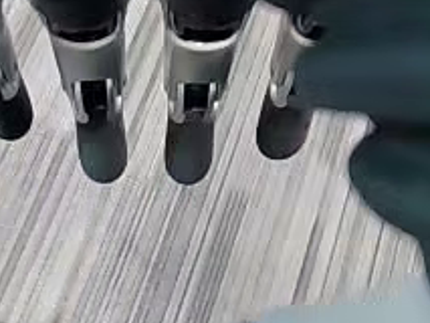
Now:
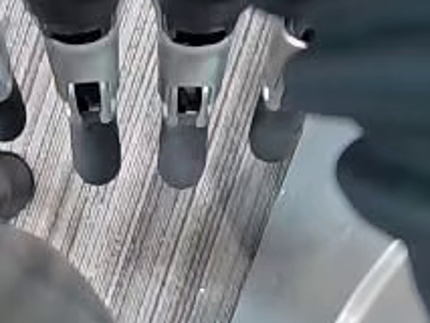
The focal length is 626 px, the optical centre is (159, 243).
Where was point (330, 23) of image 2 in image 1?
on the gripper
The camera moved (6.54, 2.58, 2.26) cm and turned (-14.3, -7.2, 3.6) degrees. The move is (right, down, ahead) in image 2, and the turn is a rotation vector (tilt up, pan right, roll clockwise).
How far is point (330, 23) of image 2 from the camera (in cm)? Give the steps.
In image 1: it moves with the camera, so can't triangulate
Depth by eye ≈ 6.4 cm
